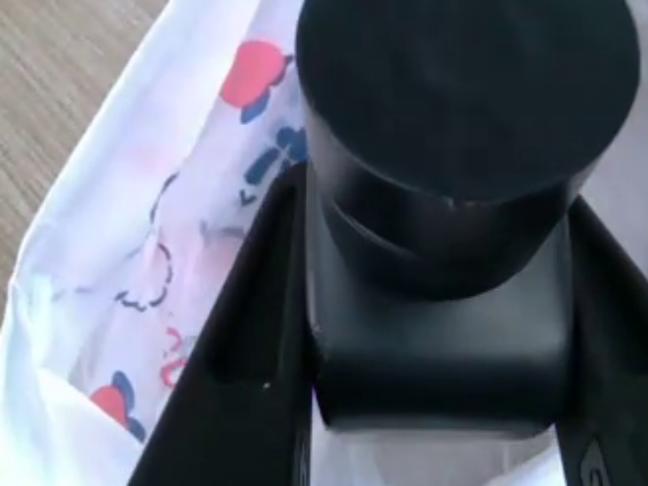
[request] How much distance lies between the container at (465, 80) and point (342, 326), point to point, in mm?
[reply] ~39 mm
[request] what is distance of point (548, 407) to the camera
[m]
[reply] Point (548, 407) sits about 0.088 m away.
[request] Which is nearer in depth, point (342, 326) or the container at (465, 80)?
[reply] The container at (465, 80) is nearer.
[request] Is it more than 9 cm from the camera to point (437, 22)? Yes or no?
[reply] no
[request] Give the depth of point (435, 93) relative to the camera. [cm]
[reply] About 5.9 cm from the camera.
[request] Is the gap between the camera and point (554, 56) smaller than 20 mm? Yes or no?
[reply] no
